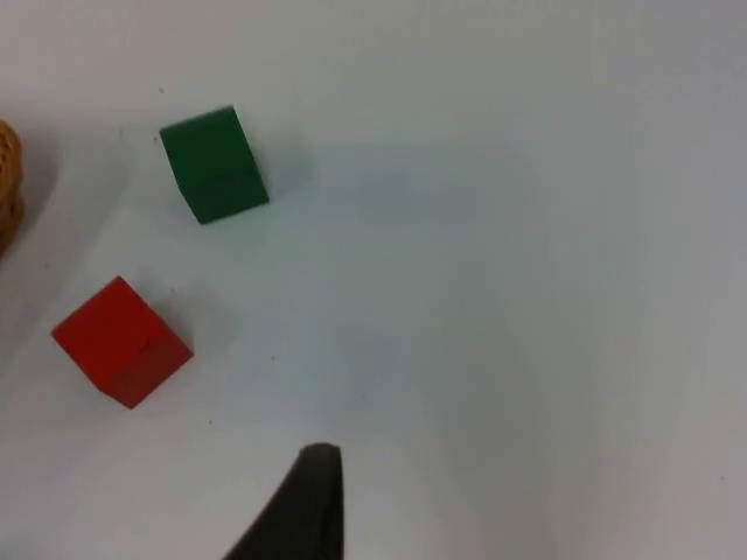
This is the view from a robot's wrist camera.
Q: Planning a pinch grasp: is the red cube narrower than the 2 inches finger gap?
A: no
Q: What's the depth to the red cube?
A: Somewhere near 15.7 inches.
